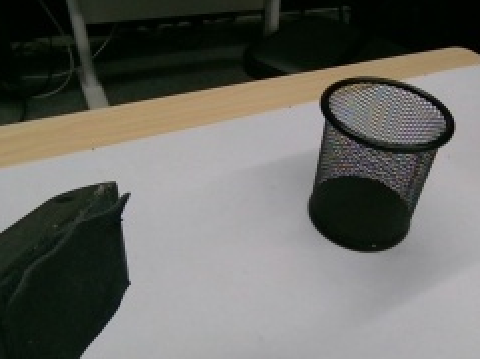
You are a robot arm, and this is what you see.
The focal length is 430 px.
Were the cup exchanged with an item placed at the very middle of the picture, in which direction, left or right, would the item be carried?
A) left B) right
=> B
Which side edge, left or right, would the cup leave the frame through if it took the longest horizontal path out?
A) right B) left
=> B
